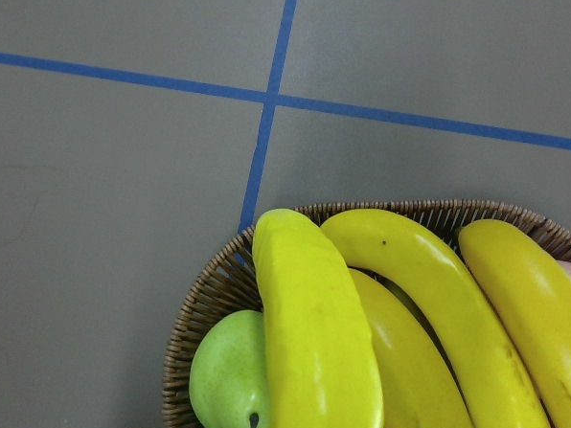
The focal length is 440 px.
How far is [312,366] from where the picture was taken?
0.14 m

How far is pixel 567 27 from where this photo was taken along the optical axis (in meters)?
0.41

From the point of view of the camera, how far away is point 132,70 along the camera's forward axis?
411 mm

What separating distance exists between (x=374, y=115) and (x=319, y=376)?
0.30m

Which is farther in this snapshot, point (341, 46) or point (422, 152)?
point (341, 46)

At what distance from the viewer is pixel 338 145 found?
1.271ft

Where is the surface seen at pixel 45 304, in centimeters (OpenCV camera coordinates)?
(-19.6, 7.4, 35.7)

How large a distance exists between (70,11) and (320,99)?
260 mm

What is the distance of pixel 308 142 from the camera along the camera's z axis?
1.273 ft

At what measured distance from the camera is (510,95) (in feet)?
1.31

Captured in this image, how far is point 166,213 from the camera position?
0.38 meters

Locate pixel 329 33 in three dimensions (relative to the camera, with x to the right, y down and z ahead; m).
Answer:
(0.041, -0.169, 0.415)

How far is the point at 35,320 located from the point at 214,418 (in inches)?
8.04

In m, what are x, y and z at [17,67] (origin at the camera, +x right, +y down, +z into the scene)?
(-0.253, -0.138, 0.413)

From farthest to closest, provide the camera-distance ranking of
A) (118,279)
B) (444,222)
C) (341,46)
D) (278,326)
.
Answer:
(341,46), (118,279), (444,222), (278,326)

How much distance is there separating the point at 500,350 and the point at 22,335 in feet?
1.13

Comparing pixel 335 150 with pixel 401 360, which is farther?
pixel 335 150

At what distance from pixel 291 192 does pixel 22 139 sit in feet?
0.82

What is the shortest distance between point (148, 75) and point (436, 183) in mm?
277

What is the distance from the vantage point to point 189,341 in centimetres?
27.8

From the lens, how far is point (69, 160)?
0.39m

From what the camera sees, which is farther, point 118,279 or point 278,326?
point 118,279

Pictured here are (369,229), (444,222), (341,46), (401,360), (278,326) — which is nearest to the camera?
(278,326)
